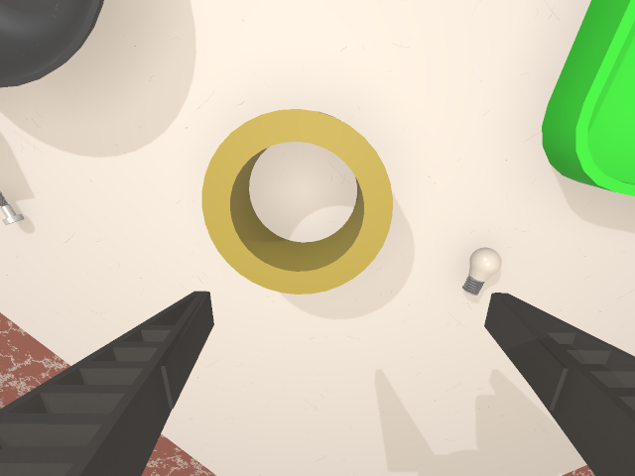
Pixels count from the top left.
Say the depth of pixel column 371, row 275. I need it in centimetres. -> 25.1 cm
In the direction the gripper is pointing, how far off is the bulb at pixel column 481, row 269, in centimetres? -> 11.9 cm
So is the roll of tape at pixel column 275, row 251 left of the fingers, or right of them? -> left
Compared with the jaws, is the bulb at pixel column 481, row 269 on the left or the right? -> right
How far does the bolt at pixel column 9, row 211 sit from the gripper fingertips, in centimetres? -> 27.0 cm
